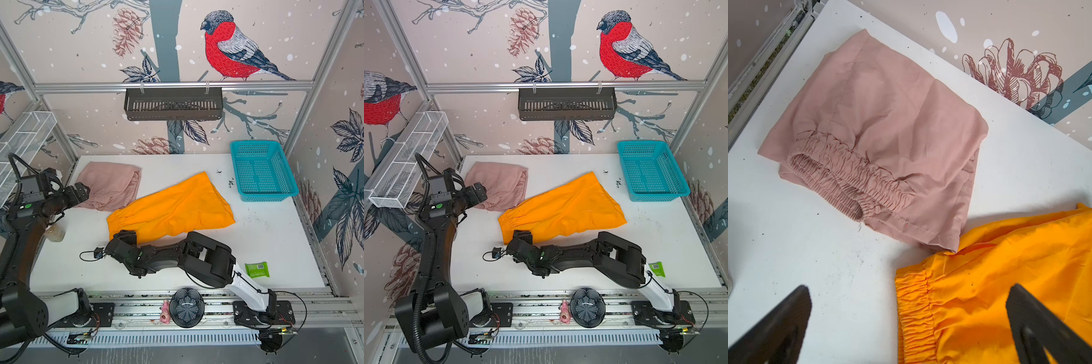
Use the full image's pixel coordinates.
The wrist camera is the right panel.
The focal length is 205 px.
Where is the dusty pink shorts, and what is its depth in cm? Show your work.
Location: (880, 142)
Edge pixels: (801, 89), (970, 201)
Apparent size = √((970 − 801)² + (201 − 89)²) = 203 px
Physical size ≈ 30.1 cm
Distance from the camera = focal length × physical size ÷ apparent size = 205 × 30.1 ÷ 203 = 30.4 cm
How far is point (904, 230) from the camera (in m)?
0.31
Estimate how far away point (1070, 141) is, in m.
0.54
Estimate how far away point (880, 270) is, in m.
0.29
